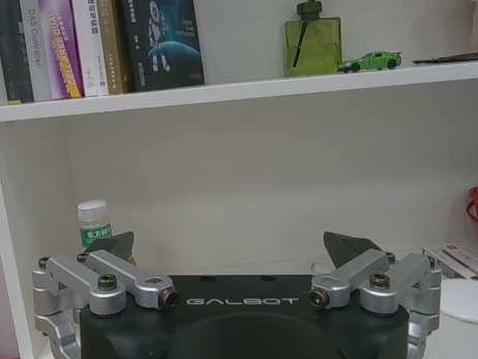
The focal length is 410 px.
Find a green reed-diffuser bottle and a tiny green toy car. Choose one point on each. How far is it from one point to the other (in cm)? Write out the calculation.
Green reed-diffuser bottle: at (314, 37), depth ≈ 66.2 cm
Tiny green toy car: at (383, 58), depth ≈ 42.2 cm
Difference across the image ≈ 8.6 cm
Depth difference = 66.2 - 42.2 = 24.0 cm
Straight-line distance = √(difference across the image² + depth difference²) = √(8.6² + 24.0²) = 25.5 cm
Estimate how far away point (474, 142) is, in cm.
72.4
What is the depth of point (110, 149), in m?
0.732
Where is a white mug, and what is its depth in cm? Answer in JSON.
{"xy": [477, 345], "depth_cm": 40.5}
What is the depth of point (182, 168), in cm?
73.7
